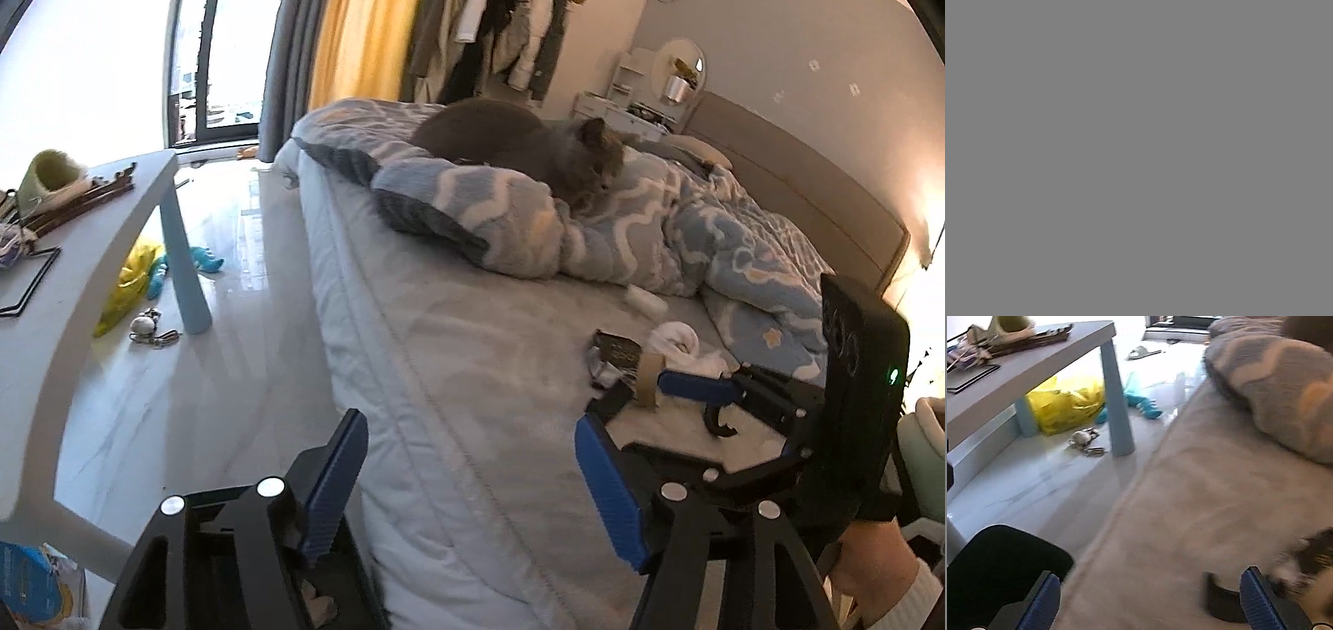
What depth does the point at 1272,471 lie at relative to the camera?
0.871 feet

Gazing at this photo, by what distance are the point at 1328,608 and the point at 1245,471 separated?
151 millimetres

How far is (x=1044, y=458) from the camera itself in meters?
1.099

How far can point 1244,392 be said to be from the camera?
27.2cm

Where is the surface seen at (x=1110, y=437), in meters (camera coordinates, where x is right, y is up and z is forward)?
(-0.099, 0.123, 1.040)

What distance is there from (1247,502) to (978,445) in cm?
109.9

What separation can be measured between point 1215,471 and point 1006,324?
703mm

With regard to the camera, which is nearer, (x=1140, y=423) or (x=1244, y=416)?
(x=1244, y=416)

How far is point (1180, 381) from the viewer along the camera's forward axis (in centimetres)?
150.8

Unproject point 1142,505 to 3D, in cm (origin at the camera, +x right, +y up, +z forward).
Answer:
(0.2, -2.8, 25.6)

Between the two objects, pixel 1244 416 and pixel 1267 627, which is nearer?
pixel 1267 627

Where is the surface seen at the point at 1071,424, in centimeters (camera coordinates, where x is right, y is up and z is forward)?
(-28.1, 19.9, 122.3)

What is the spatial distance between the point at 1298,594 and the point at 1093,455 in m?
0.976

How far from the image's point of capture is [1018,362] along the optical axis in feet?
1.971

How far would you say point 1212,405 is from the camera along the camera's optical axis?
0.388 m

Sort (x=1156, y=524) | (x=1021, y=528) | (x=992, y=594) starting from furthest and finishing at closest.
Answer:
(x=1021, y=528)
(x=992, y=594)
(x=1156, y=524)

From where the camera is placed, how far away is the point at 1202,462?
0.284 metres

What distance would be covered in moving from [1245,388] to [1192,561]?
0.563 ft

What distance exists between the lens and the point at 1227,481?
258mm

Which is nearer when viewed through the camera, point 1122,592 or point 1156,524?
point 1122,592

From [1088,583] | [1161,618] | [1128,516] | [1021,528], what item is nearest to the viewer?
[1161,618]

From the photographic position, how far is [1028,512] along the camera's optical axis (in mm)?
894

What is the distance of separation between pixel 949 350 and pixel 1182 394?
1021 millimetres
